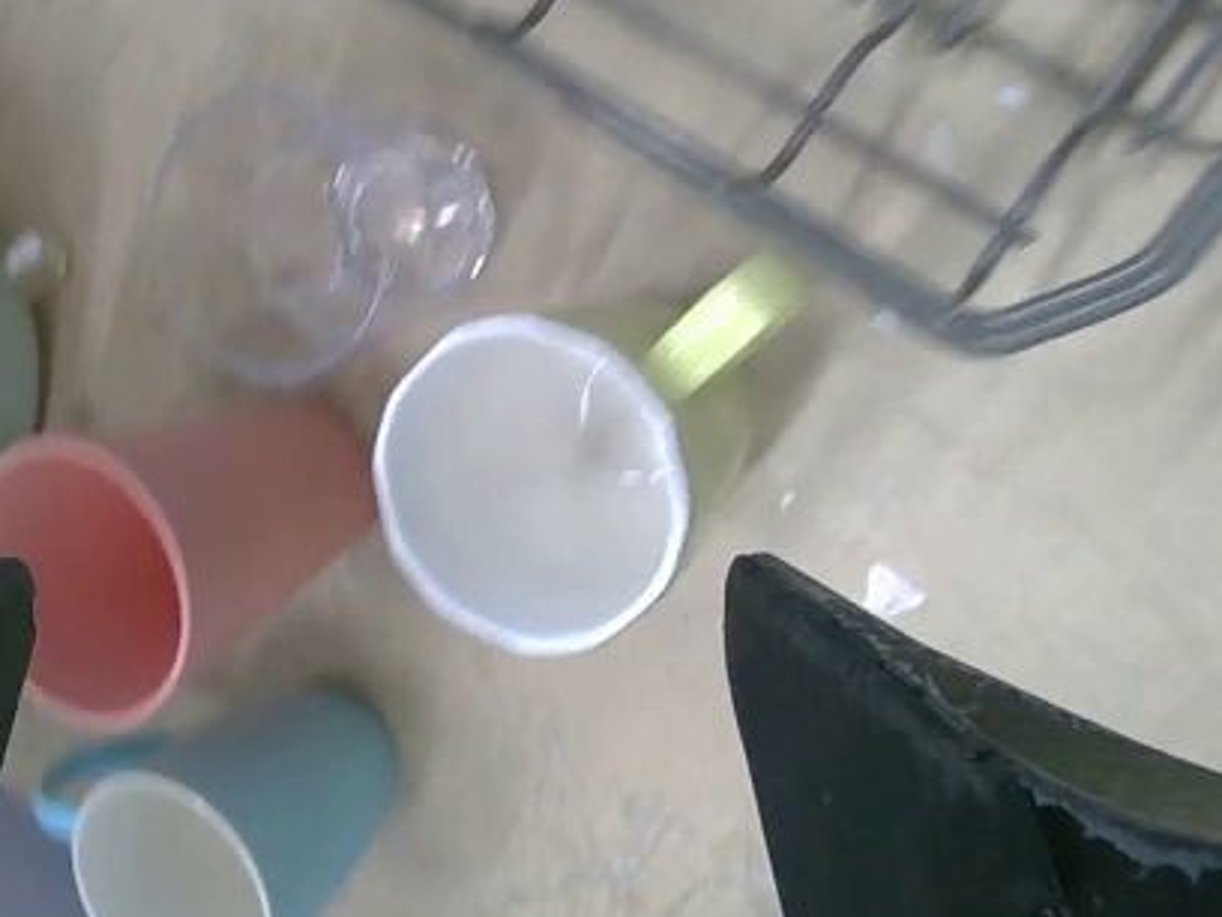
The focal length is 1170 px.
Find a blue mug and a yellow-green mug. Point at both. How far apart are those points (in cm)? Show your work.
Blue mug: pixel (256, 867), depth ≈ 36.2 cm
Yellow-green mug: pixel (555, 448), depth ≈ 36.6 cm
Offset in the image plane ≈ 16.1 cm
Depth offset = 36.6 - 36.2 = 0.4 cm
Total distance = sqrt(offset in the image plane^2 + depth offset^2) = sqrt(16.1^2 + 0.4^2) = 16.1 cm
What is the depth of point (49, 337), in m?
0.505
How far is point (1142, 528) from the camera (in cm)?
32.7
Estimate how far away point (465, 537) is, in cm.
31.4
